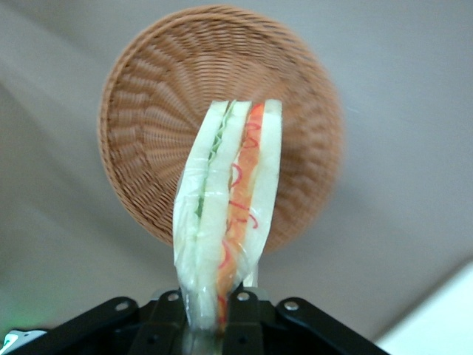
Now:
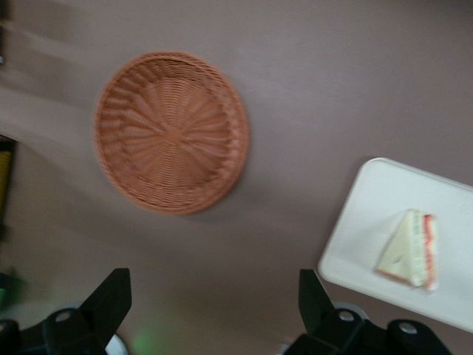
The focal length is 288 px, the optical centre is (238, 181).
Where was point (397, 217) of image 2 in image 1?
out of view
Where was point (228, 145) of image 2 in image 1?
[292, 180]
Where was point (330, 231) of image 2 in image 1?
[386, 325]
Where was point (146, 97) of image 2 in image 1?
[192, 72]
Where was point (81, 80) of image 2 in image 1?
[101, 14]
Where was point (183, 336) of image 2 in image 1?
out of view
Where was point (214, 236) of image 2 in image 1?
hidden
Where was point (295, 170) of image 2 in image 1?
[372, 238]
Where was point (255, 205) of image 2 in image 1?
[298, 263]
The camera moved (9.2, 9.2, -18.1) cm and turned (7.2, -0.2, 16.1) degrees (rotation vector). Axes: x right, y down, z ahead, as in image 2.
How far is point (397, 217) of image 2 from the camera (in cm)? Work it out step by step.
In image 1: out of view, so can't triangulate
Depth by eye: about 54.9 cm
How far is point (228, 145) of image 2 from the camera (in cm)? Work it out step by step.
In image 1: (292, 180)
Lens distortion: small
With the camera's turn undone = (292, 180) rotated by (-7.2, 0.2, -16.1) degrees = (296, 201)
Shift in x = 296 - 228 = 68 px
Pixels from centre = 296 - 238 = 58 px
Depth = (focal length * move right - pixels from centre * move ahead) / shift = (288 * 9.2 - 58 * (-18.1)) / 68 = (2649.6 - (-1049.8)) / 68 = 3699.4 / 68 = 54.4 cm
